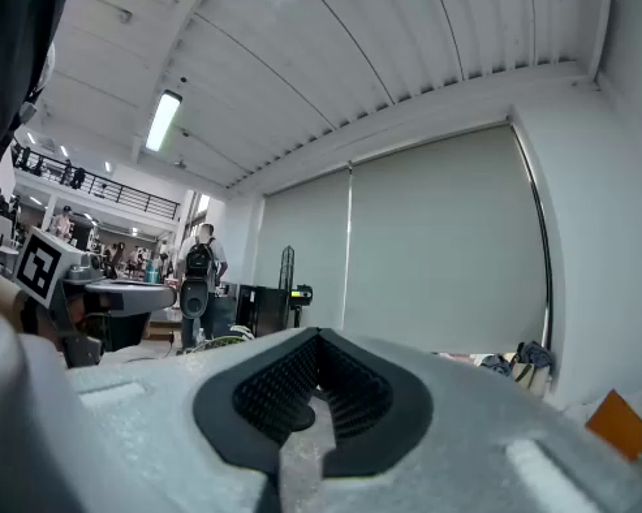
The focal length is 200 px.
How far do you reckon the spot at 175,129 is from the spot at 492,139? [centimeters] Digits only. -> 356
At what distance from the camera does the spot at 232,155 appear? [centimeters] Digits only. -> 255
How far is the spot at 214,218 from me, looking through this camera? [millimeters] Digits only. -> 4074
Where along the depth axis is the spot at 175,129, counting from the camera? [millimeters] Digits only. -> 1891
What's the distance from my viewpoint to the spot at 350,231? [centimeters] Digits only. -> 204
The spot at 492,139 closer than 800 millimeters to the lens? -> Nope
